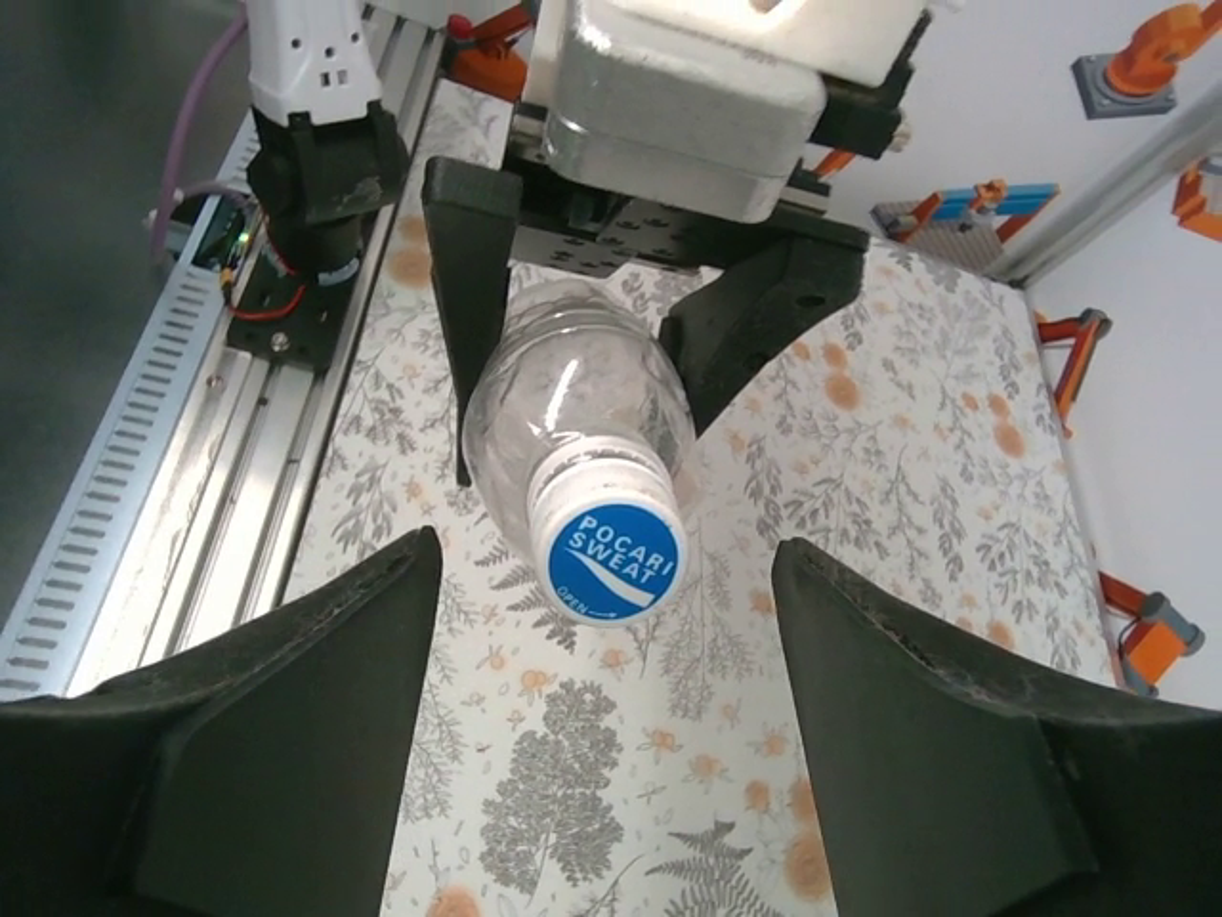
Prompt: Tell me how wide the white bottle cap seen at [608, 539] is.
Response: Roughly 27 mm.

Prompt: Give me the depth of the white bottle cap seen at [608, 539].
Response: Roughly 136 mm.

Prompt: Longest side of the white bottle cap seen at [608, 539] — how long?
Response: Roughly 38 mm.

